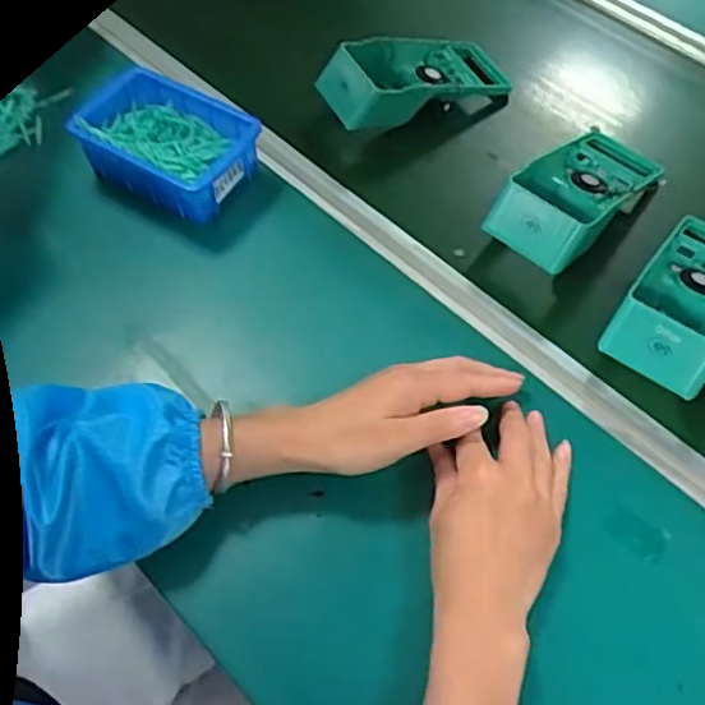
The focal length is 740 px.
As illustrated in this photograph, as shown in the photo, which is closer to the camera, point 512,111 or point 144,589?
point 144,589

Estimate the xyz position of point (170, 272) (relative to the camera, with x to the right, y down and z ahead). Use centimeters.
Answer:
(-15.5, -6.8, 62.8)

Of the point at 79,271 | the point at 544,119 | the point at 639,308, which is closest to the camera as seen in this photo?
the point at 639,308

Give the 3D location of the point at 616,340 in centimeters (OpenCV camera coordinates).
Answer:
(19.6, -0.9, 54.9)

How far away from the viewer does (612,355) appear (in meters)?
0.555

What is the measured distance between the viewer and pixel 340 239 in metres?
0.628

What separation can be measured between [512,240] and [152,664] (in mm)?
440

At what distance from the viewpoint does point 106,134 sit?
61.4 centimetres

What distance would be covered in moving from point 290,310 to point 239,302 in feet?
0.147

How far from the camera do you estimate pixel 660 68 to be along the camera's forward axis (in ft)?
2.526

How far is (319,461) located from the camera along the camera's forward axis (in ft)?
1.561

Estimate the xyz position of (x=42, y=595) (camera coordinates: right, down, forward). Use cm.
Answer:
(-23.4, 18.4, 56.0)

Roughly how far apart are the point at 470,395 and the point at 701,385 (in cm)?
17.3

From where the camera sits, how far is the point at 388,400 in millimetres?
476

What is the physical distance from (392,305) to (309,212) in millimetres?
112

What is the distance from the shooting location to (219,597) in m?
0.473

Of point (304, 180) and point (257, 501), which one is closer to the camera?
point (257, 501)

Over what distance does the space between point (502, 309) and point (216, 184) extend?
0.253 m

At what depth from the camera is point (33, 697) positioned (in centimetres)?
50.5

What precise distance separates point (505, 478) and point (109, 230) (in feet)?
1.305

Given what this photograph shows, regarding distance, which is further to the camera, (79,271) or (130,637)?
(79,271)

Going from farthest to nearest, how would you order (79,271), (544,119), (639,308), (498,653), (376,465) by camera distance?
(544,119) → (79,271) → (639,308) → (376,465) → (498,653)

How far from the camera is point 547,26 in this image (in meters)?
0.837
